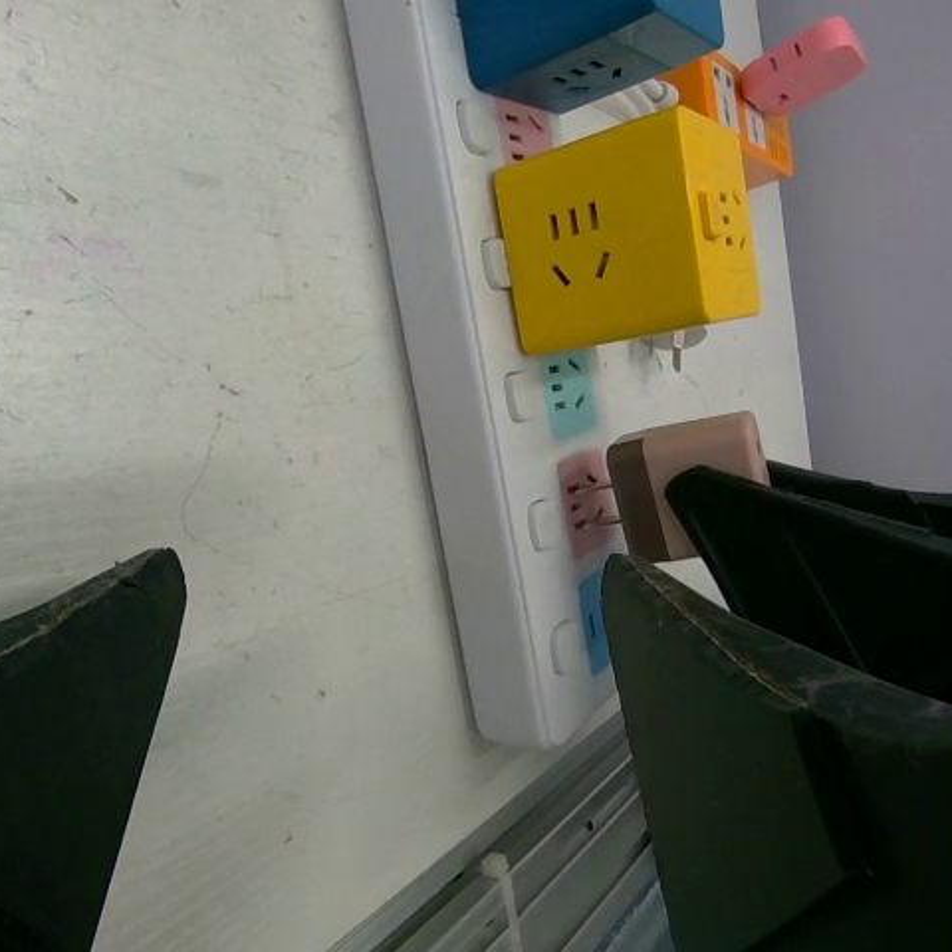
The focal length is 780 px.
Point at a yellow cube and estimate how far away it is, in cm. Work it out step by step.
Position in the image: (627, 237)
Opposite edges: (507, 249), (745, 207)
Size in pixels = sqrt((745 - 507)^2 + (249 - 207)^2) = 242 px
Actual size ≈ 7.4 cm
Depth = focal length * actual size / size in pixels = 780 * 7.4 / 242 = 23.9 cm
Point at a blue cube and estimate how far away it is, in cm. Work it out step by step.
Position in the image: (548, 54)
Opposite edges: (467, 56), (699, 56)
Size in pixels = 699 - 467 = 232 px
Actual size ≈ 7.0 cm
Depth = focal length * actual size / size in pixels = 780 * 7.0 / 232 = 23.5 cm
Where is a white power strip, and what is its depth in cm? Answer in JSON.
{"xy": [514, 570], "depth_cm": 24.1}
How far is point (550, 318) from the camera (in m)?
0.24
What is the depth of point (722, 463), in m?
0.23
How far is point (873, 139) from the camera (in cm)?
59.2
